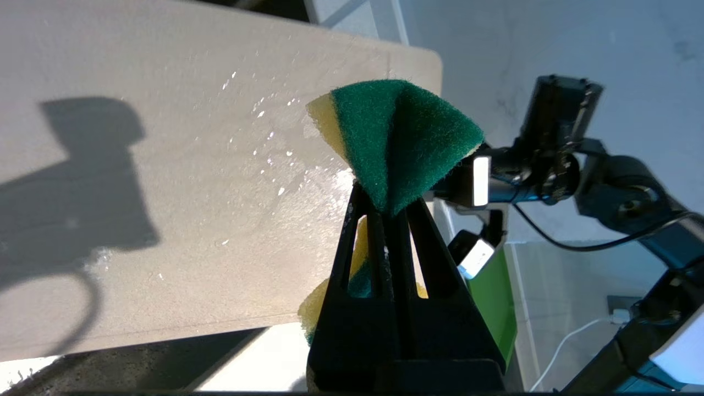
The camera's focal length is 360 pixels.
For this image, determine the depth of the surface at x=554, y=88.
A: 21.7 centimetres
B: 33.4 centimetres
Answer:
B
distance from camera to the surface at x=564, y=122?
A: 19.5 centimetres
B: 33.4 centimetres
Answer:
B
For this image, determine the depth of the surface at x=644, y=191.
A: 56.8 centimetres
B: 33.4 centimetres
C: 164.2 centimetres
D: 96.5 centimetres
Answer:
B
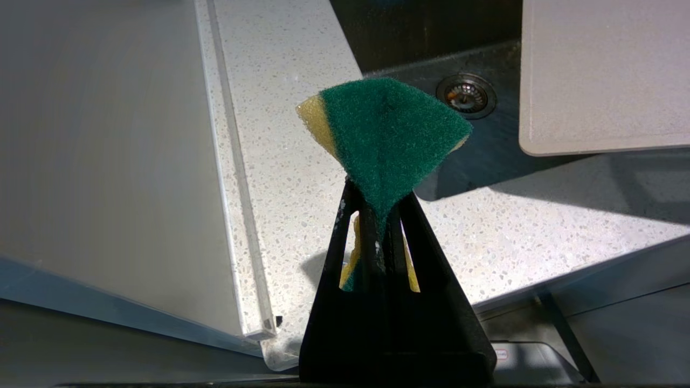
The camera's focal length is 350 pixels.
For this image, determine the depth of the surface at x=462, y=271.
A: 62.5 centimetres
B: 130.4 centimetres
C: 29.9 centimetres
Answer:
C
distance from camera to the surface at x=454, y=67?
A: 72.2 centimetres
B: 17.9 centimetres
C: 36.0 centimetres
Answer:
A
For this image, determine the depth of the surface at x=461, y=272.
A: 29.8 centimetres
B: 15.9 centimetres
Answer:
A
